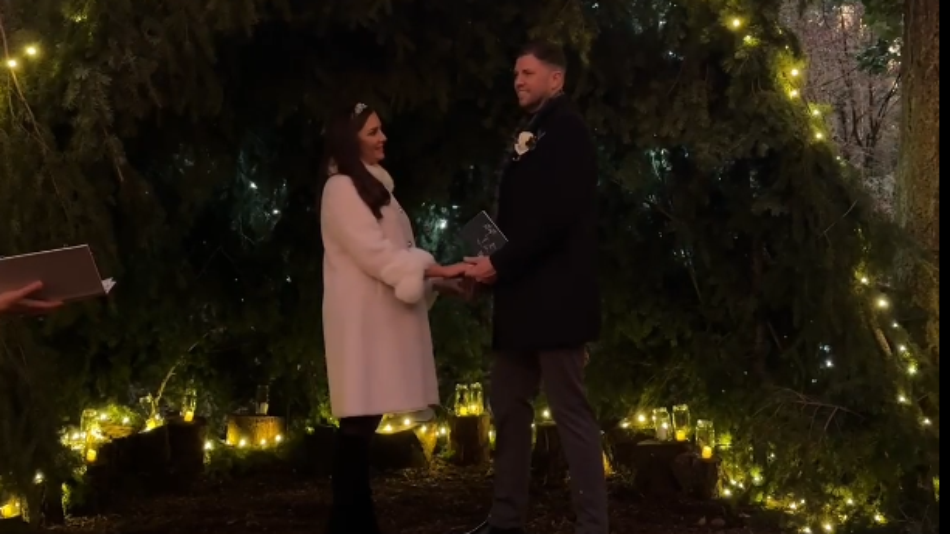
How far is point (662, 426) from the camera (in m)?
4.758
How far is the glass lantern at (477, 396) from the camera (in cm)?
559.4
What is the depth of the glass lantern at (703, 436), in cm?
457.4
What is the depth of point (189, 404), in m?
5.387
